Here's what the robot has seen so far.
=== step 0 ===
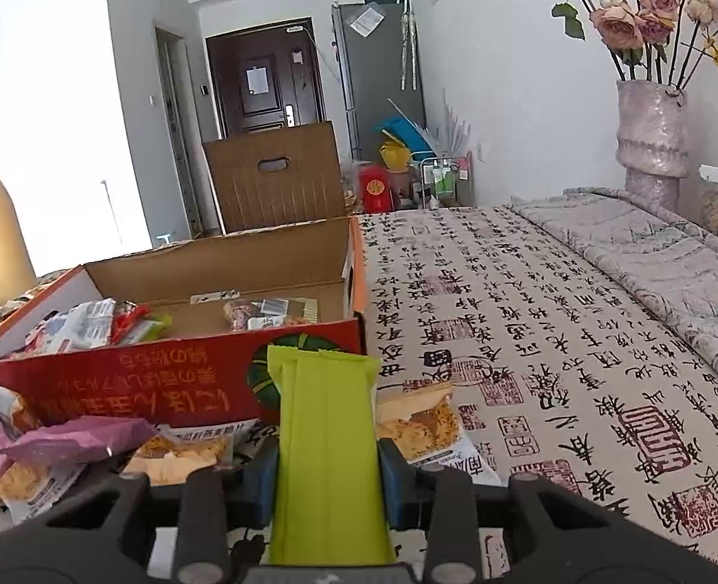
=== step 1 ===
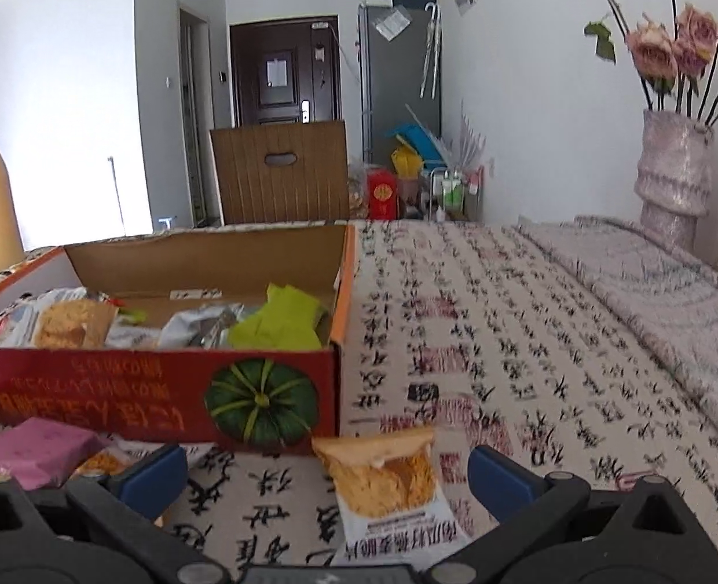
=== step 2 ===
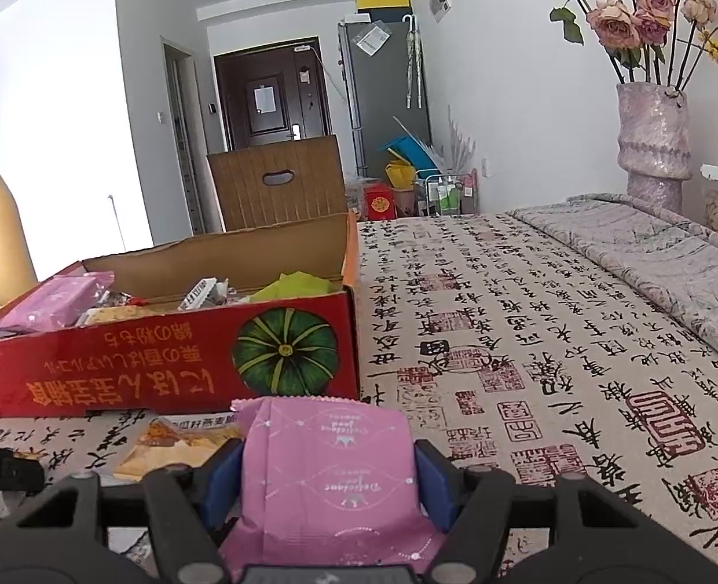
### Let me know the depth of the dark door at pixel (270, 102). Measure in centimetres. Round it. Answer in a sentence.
It's about 436 centimeters away.

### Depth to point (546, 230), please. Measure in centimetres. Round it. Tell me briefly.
Estimated at 56 centimeters.

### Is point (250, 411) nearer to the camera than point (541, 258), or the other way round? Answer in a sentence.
The nearer one is point (250, 411).

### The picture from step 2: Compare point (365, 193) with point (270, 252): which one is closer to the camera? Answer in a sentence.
Point (270, 252) is closer.

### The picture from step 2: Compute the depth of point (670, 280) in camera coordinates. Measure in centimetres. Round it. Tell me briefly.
About 35 centimeters from the camera.

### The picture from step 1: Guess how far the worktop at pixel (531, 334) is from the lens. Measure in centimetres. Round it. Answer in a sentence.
I'd estimate 34 centimeters.

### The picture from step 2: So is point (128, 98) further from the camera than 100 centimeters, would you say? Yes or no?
Yes

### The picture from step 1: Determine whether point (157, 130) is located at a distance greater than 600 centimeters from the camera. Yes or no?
No

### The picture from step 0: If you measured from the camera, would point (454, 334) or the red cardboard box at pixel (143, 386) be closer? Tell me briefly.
the red cardboard box at pixel (143, 386)

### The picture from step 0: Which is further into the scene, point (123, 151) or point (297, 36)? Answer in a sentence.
Point (297, 36) is further.

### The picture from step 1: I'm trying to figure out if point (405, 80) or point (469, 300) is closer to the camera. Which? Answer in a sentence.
The nearer one is point (469, 300).

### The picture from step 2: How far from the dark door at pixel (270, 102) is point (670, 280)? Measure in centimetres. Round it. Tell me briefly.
Estimated: 468 centimeters.

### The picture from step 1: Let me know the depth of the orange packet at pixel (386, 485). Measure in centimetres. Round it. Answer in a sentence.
I'd estimate 18 centimeters.

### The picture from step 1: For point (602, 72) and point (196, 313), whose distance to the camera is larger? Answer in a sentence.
Point (602, 72) is further.

